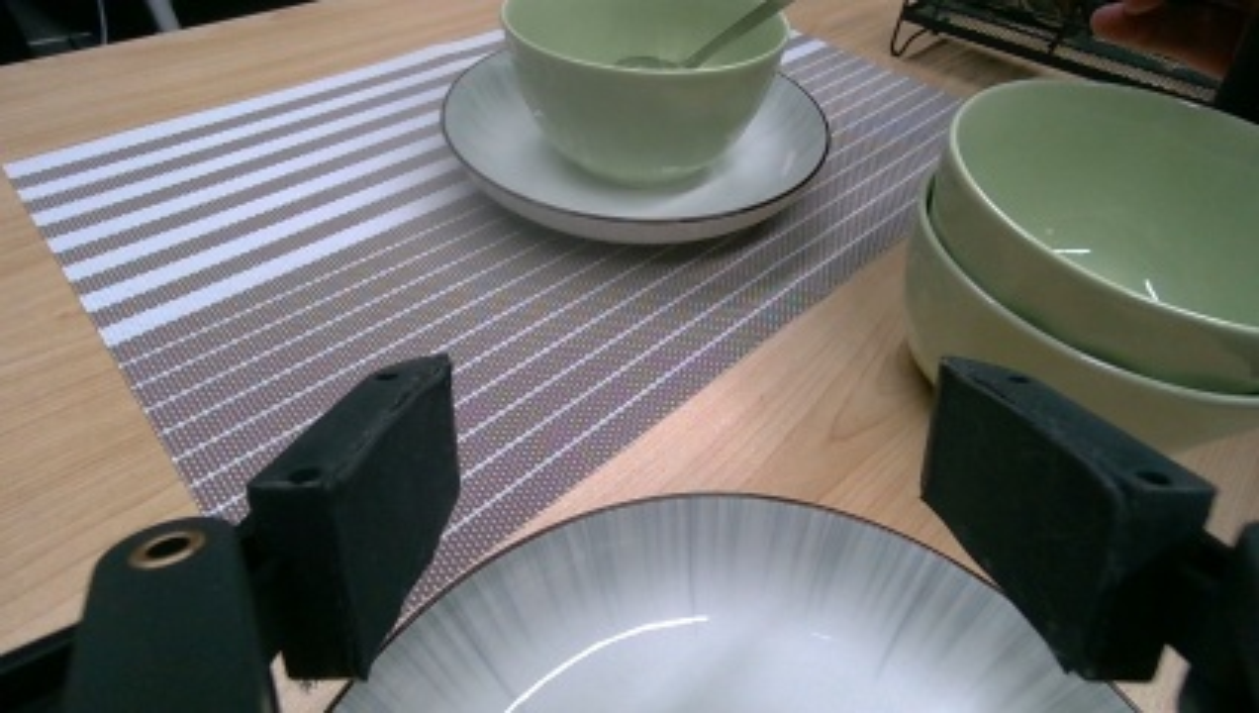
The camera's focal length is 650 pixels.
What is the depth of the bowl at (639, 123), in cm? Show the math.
Physical size ≈ 12.2 cm
Edge pixels: (521, 92), (767, 92)
Size in the image = 767 - 521 = 246 px
Depth = focal length × physical size / size in the image = 650 × 12.2 / 246 = 32.2 cm
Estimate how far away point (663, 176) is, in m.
0.347
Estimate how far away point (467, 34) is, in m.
0.541
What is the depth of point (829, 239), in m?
0.354
